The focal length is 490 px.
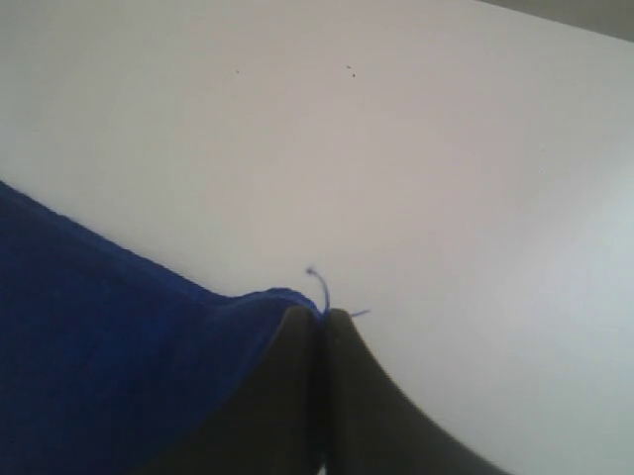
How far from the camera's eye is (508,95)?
0.27 metres

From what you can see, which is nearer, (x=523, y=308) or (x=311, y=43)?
(x=523, y=308)

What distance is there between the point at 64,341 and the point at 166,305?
0.04m

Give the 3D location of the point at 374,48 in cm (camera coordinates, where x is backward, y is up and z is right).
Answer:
(-28.3, 9.7, 3.4)

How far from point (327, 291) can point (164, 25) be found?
0.18 m

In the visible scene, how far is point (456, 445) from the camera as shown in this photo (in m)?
0.07

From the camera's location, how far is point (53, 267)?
0.20 meters

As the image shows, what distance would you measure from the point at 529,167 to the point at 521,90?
0.177ft

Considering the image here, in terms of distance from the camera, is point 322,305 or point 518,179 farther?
point 518,179

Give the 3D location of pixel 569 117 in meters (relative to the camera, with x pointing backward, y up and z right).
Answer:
(-0.270, 0.055, 0.139)

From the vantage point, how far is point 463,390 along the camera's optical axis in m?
0.19

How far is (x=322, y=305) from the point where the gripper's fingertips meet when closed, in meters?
0.08

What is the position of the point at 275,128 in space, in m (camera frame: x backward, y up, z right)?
(-0.248, 0.045, -0.020)

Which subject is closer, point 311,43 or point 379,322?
point 379,322

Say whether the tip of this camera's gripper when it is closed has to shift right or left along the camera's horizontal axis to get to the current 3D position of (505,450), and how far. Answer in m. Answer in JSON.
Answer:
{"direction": "right", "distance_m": 0.071}

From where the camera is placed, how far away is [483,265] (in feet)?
0.72

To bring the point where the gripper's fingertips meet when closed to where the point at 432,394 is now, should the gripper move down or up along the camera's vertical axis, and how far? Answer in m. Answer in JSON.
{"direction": "down", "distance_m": 0.037}

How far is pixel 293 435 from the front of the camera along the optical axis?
0.07 metres

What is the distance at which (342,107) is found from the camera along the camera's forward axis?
0.26 m

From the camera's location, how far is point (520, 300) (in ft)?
0.70

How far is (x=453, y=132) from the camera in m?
0.26

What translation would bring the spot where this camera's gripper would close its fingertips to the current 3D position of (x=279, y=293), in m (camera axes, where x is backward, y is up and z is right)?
(-0.084, 0.000, -0.014)

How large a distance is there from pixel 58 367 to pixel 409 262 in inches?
5.70

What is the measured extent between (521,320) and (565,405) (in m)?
0.04

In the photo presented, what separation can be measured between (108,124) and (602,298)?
9.53 inches
